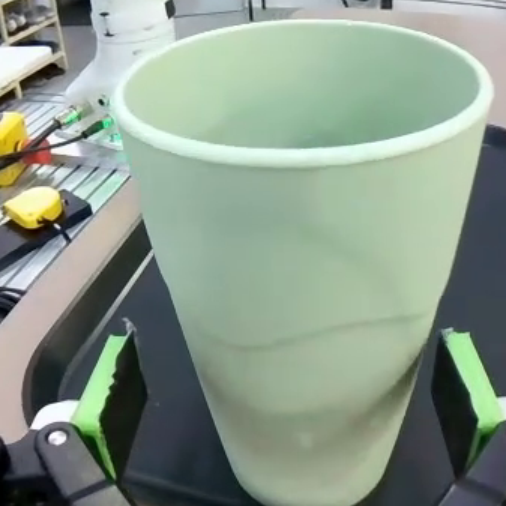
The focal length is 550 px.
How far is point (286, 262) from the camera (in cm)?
10.0
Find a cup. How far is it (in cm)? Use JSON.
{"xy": [352, 234], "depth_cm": 9.6}
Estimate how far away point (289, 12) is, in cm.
398.6
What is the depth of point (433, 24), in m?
0.721
